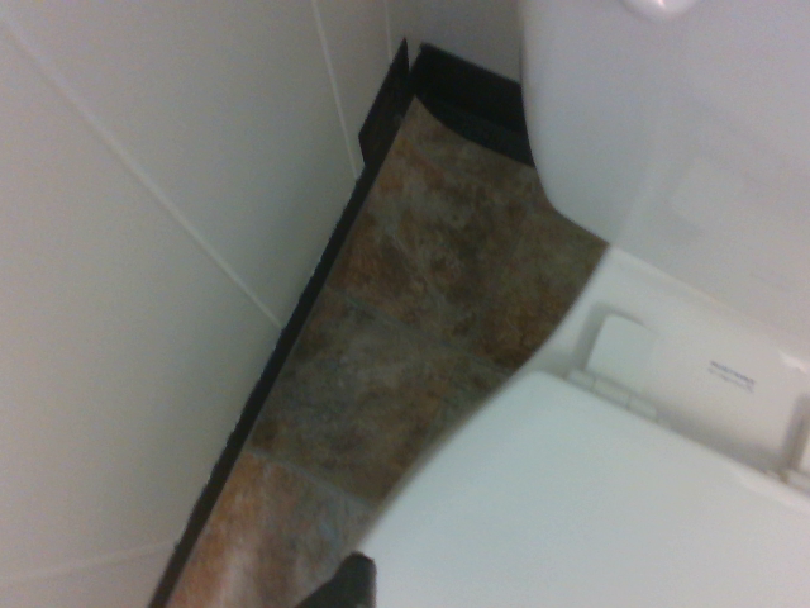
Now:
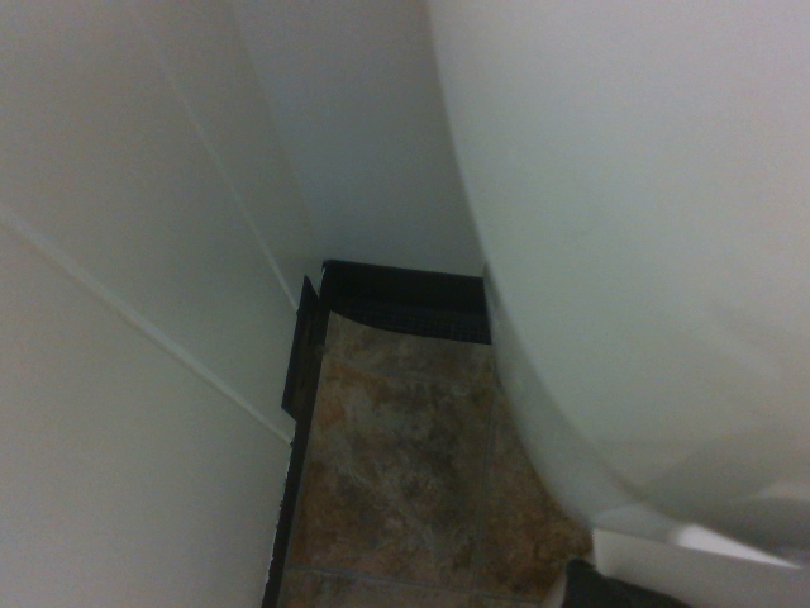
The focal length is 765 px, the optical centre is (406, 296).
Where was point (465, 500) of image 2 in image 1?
[477, 284]
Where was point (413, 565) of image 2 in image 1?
[422, 318]
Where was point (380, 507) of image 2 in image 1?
[409, 269]
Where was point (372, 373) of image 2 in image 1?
[434, 166]
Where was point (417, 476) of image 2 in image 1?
[445, 255]
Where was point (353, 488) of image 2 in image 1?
[393, 249]
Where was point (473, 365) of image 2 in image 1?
[518, 185]
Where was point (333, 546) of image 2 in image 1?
[365, 286]
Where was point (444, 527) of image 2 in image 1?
[455, 299]
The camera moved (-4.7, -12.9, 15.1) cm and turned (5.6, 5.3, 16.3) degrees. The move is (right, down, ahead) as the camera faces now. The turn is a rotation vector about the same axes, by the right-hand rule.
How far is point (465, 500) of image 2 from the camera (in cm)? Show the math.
In image 1: (477, 284)
Lens distortion: small
With the camera's turn undone = (477, 284) rotated by (-5.6, -5.3, -16.3) degrees = (411, 348)
Parallax in y = 348 - 500 = -152 px
Pixels from centre = 348 - 296 = 52 px
Depth = (focal length · move down - pixels from centre · move ahead) / parallax = (765 · (-12.9) - 52 · 15.1) / (-152) = (-9868.5 - 785.2) / (-152) = -10653.7 / (-152) = 70.1 cm
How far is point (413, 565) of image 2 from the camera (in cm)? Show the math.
In image 1: (422, 318)
Lens distortion: small
With the camera's turn undone = (422, 318) rotated by (-5.6, -5.3, -16.3) degrees = (368, 397)
Parallax in y = 397 - 565 = -168 px
Pixels from centre = 397 - 296 = 101 px
Depth = (focal length · move down - pixels from centre · move ahead) / parallax = (765 · (-12.9) - 101 · 15.1) / (-168) = (-9868.5 - 1525.1) / (-168) = -11393.6 / (-168) = 67.8 cm
